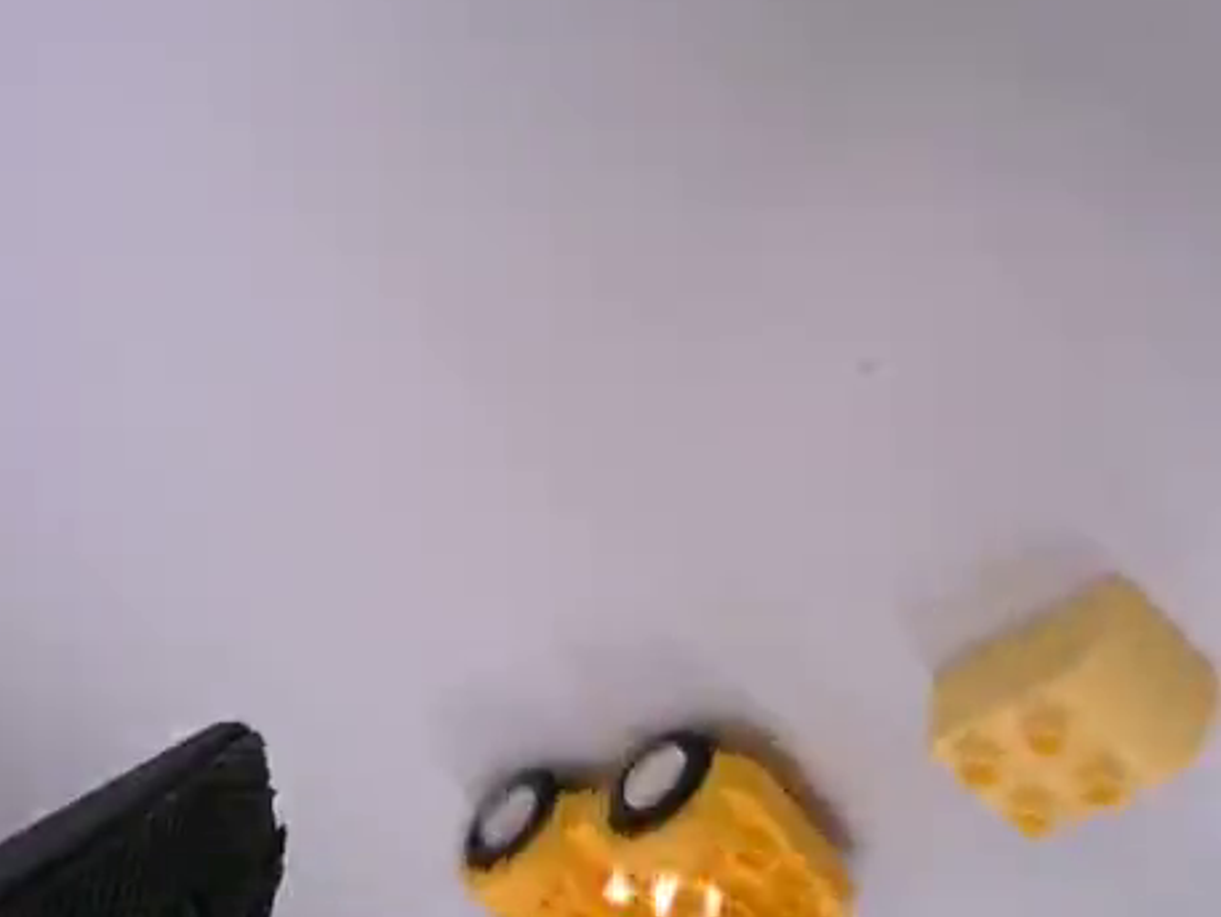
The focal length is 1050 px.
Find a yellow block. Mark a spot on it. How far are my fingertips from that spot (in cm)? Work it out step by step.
Where the fingertips would meet: at (773, 779), depth ≈ 9.5 cm
Yellow block: at (1075, 707), depth ≈ 19.3 cm
Ahead = object depth − fingertip depth = 19.3 − 9.5 = 9.8 cm
Right of the fingertips ≈ 5.7 cm
Down from the fingertips ≈ 2.3 cm
Distance = √(ahead² + right² + down²) = √(9.8² + 5.7² + 2.3²) = 11.6 cm
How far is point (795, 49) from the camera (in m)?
0.165
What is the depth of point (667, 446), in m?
0.210
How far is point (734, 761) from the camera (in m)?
0.234
